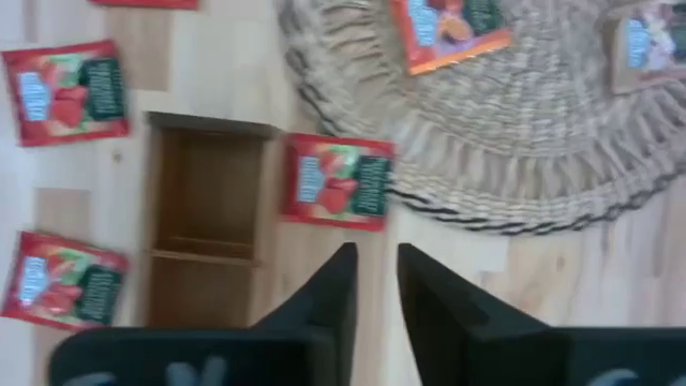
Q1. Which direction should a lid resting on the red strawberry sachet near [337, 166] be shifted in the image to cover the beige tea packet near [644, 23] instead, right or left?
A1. Right

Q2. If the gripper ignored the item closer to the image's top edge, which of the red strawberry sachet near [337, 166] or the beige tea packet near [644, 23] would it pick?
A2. The red strawberry sachet

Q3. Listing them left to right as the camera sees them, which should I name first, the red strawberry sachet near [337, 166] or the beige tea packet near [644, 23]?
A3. The red strawberry sachet

